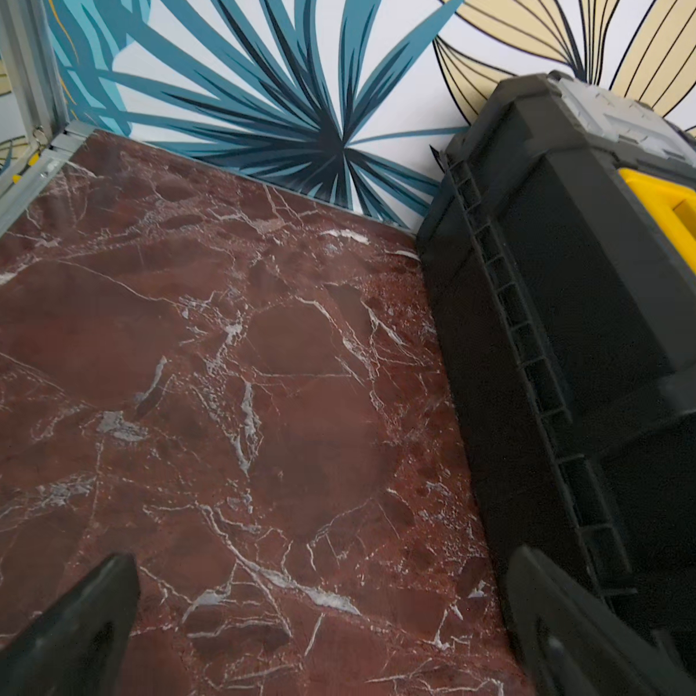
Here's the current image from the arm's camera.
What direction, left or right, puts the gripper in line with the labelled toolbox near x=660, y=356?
Right

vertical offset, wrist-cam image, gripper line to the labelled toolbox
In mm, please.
2 millimeters up

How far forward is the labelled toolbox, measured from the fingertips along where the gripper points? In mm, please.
~98 millimeters

